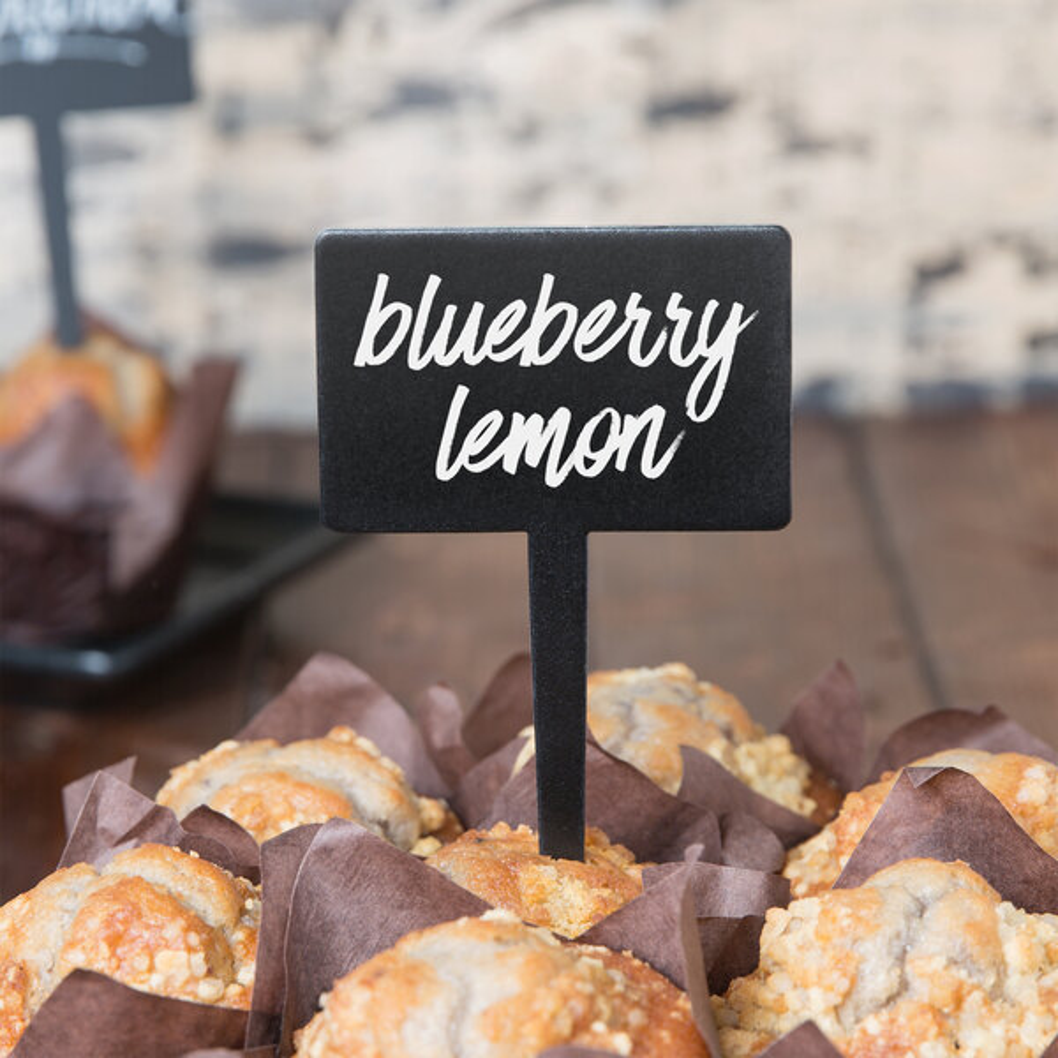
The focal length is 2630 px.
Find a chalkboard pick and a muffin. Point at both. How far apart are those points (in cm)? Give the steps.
Chalkboard pick: at (554, 413), depth ≈ 57.2 cm
Muffin: at (309, 790), depth ≈ 61.7 cm
Difference across the image ≈ 10.4 cm
Depth difference = 61.7 − 57.2 = 4.5 cm
Total distance = √(difference across the image² + depth difference²) = √(10.4² + 4.5²) = 11.3 cm
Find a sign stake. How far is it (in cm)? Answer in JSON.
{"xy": [558, 683], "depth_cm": 58.4}
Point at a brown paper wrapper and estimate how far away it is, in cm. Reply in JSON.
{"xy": [355, 912], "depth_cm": 54.5}
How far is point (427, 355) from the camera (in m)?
0.570
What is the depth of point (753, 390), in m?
0.575
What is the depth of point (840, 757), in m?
0.696
